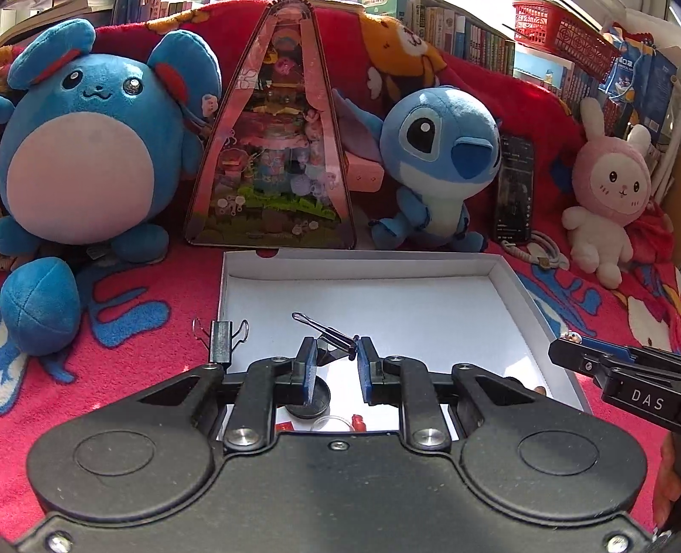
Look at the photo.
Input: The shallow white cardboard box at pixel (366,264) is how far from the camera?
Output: I'd say 300 mm.
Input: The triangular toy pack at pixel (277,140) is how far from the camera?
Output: I'd say 267 mm.
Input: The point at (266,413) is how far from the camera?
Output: I'd say 70 mm.
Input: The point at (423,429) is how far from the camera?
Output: I'd say 63 mm.
